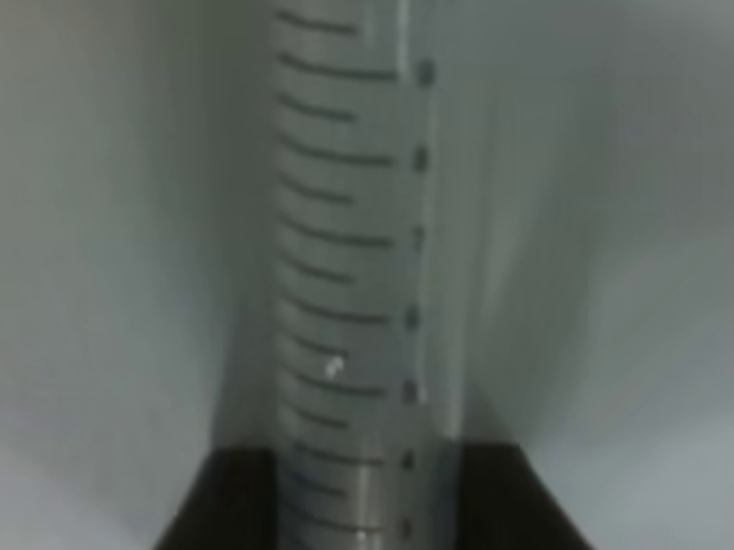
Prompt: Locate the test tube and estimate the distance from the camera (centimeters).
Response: column 358, row 187, 9.8cm

